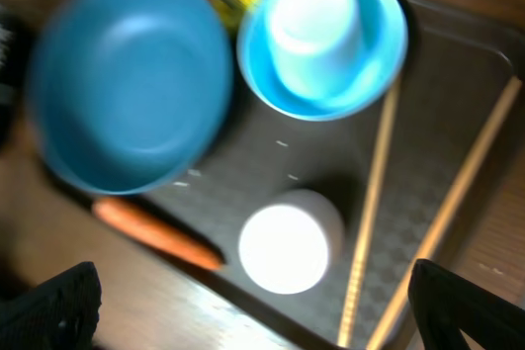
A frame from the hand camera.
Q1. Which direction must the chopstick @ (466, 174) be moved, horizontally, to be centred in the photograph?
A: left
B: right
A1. A: left

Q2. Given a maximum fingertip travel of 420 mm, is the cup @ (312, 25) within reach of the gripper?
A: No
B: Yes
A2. B: Yes

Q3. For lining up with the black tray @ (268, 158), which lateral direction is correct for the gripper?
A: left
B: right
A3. B: right

